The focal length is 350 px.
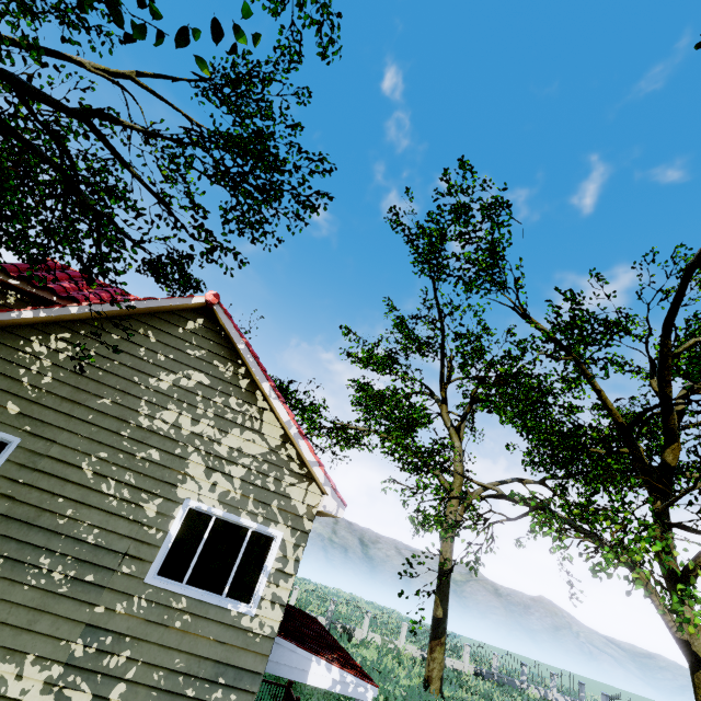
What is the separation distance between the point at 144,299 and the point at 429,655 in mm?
25989

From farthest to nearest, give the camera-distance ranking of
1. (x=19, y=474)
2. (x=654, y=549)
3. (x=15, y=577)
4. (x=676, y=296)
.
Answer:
(x=676, y=296)
(x=654, y=549)
(x=19, y=474)
(x=15, y=577)

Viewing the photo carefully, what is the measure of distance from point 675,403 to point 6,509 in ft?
57.8

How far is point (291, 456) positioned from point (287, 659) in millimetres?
4630

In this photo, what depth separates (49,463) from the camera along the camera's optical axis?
621cm

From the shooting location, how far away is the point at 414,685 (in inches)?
786

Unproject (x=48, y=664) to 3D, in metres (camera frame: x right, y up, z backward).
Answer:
(-4.55, -4.73, -5.28)

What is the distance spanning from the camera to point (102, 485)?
6.33 meters

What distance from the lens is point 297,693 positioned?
584 inches

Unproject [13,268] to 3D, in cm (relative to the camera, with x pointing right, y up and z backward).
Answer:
(-724, 175, -754)

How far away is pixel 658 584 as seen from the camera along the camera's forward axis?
9.07 metres

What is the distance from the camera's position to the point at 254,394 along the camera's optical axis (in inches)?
310

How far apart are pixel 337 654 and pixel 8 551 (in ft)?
25.7

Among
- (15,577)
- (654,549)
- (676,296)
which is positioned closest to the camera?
(15,577)

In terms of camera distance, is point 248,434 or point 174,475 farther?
point 248,434

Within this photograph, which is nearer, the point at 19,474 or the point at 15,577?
the point at 15,577

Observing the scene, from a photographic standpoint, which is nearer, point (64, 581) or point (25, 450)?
point (64, 581)

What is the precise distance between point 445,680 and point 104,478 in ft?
94.7

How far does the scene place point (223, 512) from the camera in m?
6.79

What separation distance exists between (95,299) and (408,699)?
22946mm

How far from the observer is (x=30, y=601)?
5465mm

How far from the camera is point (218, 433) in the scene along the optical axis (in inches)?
288

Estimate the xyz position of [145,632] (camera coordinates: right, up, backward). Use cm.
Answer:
(-338, -464, -576)
